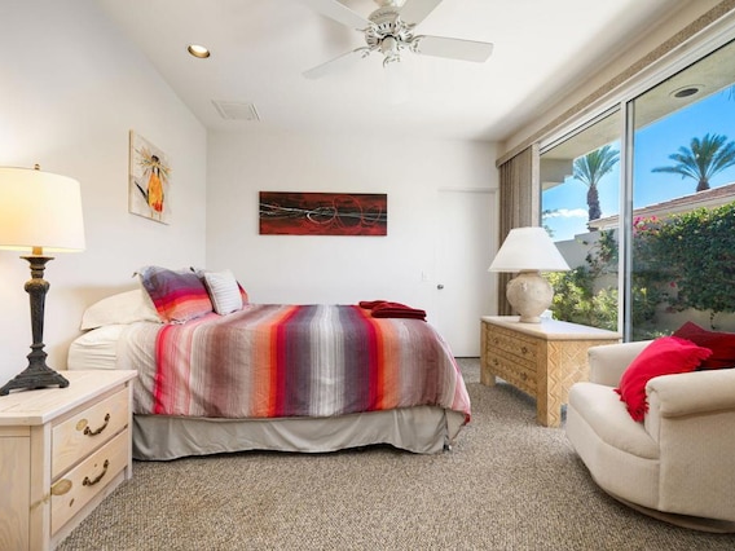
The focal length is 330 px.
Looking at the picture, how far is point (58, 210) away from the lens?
47.5 inches

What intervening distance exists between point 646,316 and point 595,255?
0.65 meters

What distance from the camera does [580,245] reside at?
2954mm

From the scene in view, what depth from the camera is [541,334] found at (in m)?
2.19

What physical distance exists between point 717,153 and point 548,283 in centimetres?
117

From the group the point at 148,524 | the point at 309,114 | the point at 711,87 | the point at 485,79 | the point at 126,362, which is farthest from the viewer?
the point at 309,114

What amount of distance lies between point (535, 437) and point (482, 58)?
2.26 metres

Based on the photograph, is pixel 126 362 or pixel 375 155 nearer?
pixel 126 362

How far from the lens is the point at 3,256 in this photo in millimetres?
1416

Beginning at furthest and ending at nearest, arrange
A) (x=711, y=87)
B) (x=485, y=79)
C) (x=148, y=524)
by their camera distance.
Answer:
(x=485, y=79) > (x=711, y=87) > (x=148, y=524)

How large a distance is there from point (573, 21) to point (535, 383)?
229cm

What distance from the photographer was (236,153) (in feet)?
12.1

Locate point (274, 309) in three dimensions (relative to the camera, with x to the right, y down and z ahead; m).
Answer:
(-0.71, 0.26, 2.54)

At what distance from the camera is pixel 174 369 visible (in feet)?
5.37

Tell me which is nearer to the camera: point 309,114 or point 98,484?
point 98,484

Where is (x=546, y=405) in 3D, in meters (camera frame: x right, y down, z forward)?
(1.13, 0.83, 2.14)

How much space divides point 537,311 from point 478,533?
68.9 inches

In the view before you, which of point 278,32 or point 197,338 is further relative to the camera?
point 278,32

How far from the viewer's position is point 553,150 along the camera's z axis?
11.0 ft

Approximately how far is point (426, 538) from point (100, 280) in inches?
85.8

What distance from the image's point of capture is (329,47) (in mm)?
2305

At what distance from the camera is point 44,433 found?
41.2 inches

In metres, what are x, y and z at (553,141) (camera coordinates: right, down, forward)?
(1.78, -1.29, 3.25)
